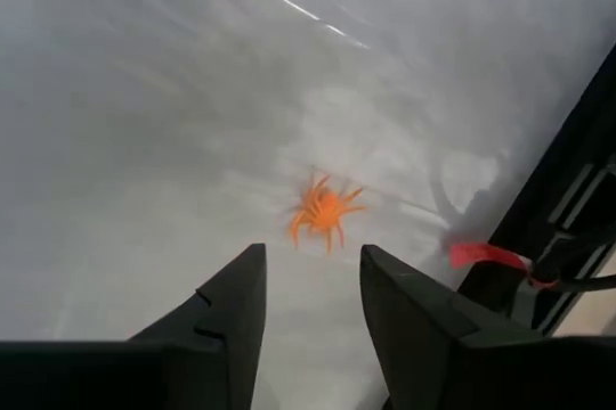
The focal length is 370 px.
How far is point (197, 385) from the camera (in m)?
0.043
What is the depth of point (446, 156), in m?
0.160
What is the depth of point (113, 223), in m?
0.129
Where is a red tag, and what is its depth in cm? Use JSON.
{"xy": [491, 256], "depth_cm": 18.6}
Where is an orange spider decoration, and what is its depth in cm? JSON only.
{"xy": [322, 211], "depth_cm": 15.3}
